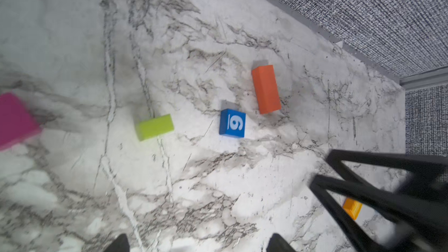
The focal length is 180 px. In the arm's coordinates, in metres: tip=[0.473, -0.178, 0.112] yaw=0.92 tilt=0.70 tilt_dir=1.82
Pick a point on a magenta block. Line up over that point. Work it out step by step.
Magenta block: at (0, 120)
Where the gripper would land: (150, 200)
Gap right in the image ≈ -0.109 m
Gap up in the image ≈ 0.068 m
Image right, in the arm's axes = (cos(yaw), sin(yaw)) = (cos(0.92), sin(0.92)) = (0.606, 0.796)
Image up, in the arm's axes = (-sin(yaw), cos(yaw)) = (-0.796, 0.606)
Move = gap right * image right + gap up * image up = -0.109 * (0.606, 0.796) + 0.068 * (-0.796, 0.606) = (-0.120, -0.046) m
Goal = tip + move = (0.473, -0.178) + (-0.120, -0.046) = (0.353, -0.224) m
Distance to move = sqrt((-0.120)^2 + (-0.046)^2) = 0.129 m
Lined up to begin with (within 0.02 m)? 0.129 >= 0.02, so no
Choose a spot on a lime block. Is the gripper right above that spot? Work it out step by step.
Lime block: at (155, 126)
Where the gripper would land: (150, 200)
Gap right in the image ≈ -0.004 m
Gap up in the image ≈ 0.068 m
Image right, in the arm's axes = (cos(yaw), sin(yaw)) = (cos(0.92), sin(0.92)) = (0.606, 0.796)
Image up, in the arm's axes = (-sin(yaw), cos(yaw)) = (-0.796, 0.606)
Move = gap right * image right + gap up * image up = -0.004 * (0.606, 0.796) + 0.068 * (-0.796, 0.606) = (-0.057, 0.038) m
Goal = tip + move = (0.473, -0.178) + (-0.057, 0.038) = (0.416, -0.140) m
Distance to move = sqrt((-0.057)^2 + 0.038^2) = 0.069 m
Lined up (within 0.02 m)? 0.069 >= 0.02, so no
